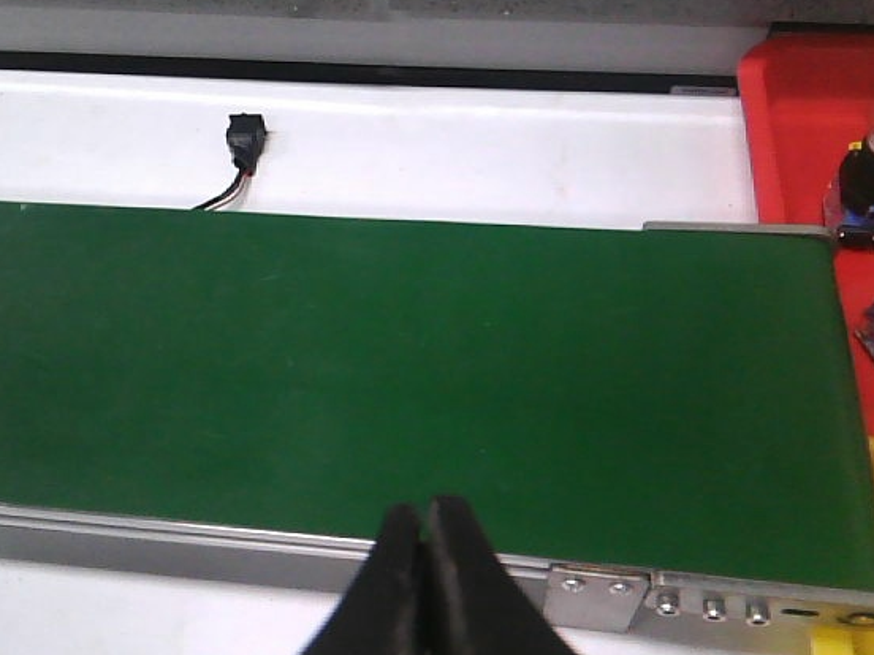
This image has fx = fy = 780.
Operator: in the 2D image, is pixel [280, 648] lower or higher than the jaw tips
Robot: In the 2D image, pixel [280, 648] appears lower than the jaw tips.
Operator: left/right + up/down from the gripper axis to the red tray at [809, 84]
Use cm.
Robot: It's 22.1 centimetres right and 5.5 centimetres up.
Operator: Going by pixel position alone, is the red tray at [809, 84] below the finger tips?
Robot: No.
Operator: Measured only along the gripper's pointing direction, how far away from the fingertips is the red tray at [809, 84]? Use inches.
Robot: The red tray at [809, 84]: 15.2 inches.
